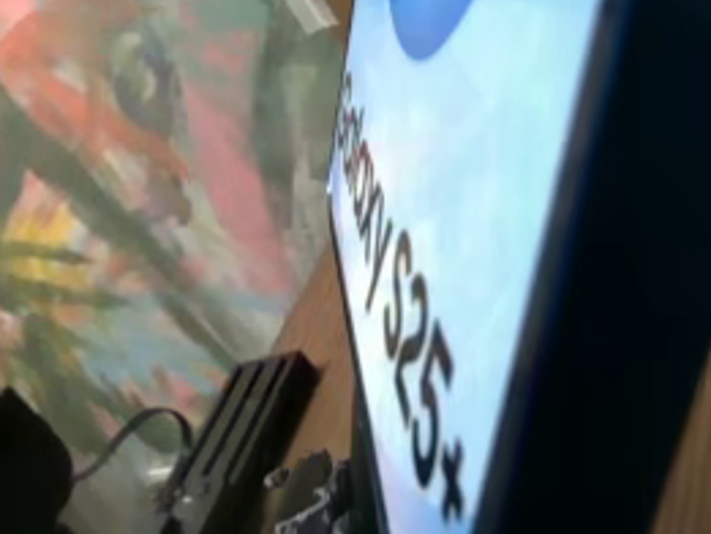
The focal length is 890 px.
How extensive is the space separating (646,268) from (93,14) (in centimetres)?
98.3

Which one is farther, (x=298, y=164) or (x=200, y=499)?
(x=298, y=164)

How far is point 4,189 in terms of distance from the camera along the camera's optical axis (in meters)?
1.192

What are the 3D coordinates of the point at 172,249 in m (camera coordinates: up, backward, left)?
(0.024, -1.148, 0.236)

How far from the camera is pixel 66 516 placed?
0.468 meters

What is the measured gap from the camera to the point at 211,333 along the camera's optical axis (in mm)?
1238

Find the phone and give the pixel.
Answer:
(502,115)

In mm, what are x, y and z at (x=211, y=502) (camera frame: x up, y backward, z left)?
(-129, -498, 79)

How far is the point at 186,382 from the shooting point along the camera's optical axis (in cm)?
133.7

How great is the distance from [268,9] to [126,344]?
0.646m

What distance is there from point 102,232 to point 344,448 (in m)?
0.758

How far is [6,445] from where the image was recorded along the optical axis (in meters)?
0.401

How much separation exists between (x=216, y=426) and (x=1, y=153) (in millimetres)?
734

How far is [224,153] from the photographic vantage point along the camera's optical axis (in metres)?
1.007

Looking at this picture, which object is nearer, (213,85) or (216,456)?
(216,456)

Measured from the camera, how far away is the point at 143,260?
3.888ft

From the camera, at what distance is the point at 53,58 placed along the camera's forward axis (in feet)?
3.297

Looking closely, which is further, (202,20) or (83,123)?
(83,123)
